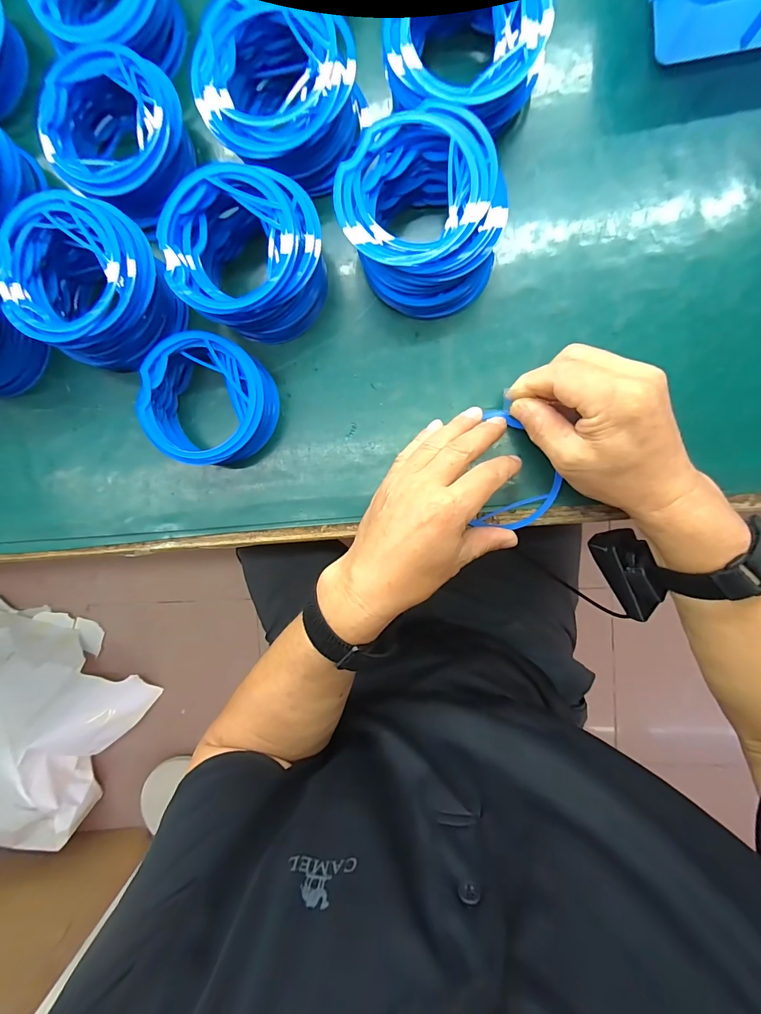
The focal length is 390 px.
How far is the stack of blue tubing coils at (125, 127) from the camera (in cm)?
30.3
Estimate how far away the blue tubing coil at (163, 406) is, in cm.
31.2
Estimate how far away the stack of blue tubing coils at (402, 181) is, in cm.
28.1
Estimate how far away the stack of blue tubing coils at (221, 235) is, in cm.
29.6
